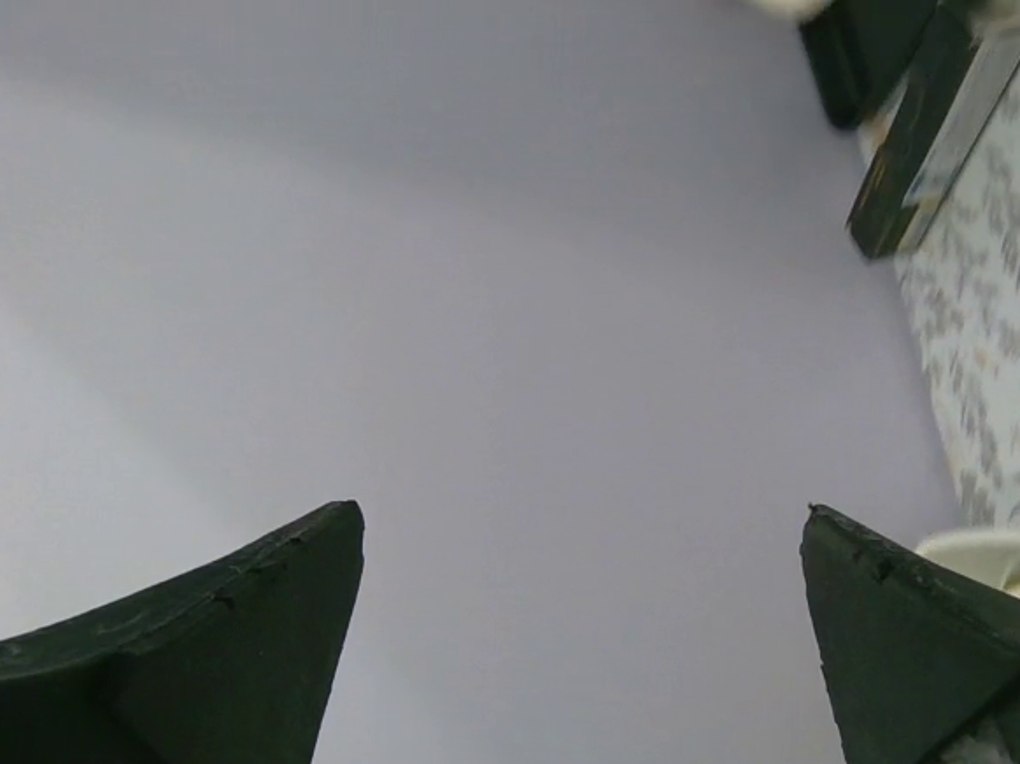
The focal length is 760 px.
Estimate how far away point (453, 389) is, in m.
0.578
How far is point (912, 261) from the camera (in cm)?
59.0
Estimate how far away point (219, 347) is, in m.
0.570
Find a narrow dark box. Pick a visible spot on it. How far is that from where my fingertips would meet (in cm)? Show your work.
Where the fingertips would meet: pixel (577, 523), depth: about 14.9 cm
Narrow dark box: pixel (970, 53), depth: about 42.2 cm
Ahead = object depth - fingertip depth = 42.2 - 14.9 = 27.3 cm
Right of the fingertips: about 21.8 cm
Down from the fingertips: about -23.1 cm
Total distance = sqrt(ahead^2 + right^2 + down^2) = sqrt(27.3^2 + 21.8^2 + (-23.1)^2) = 41.9 cm
